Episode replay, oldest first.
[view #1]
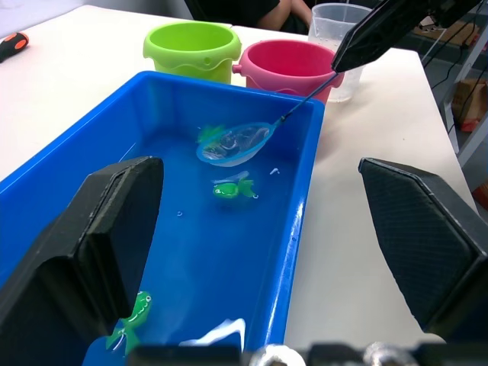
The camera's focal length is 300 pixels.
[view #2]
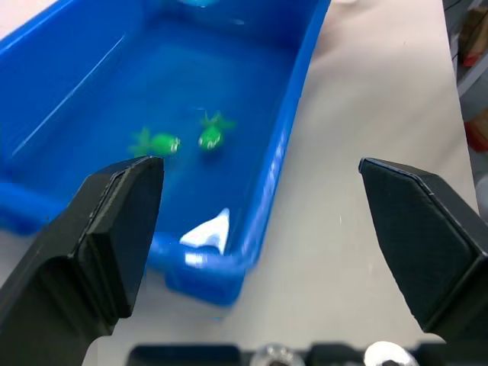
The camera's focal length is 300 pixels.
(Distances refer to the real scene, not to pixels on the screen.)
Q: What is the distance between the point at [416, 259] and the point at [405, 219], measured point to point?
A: 0.010 m
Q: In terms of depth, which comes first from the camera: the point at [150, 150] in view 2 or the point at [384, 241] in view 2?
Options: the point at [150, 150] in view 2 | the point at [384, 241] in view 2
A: the point at [384, 241] in view 2
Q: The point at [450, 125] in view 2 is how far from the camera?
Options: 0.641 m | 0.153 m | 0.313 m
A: 0.313 m
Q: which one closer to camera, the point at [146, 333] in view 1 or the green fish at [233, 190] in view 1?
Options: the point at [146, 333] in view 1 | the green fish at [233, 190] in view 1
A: the point at [146, 333] in view 1
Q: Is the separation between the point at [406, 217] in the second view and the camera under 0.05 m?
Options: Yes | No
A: No
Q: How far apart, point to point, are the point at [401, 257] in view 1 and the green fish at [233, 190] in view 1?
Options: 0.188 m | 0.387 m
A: 0.188 m
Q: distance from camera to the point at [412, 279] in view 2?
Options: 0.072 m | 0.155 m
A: 0.072 m
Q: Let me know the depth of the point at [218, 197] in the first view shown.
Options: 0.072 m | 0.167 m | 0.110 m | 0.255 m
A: 0.255 m
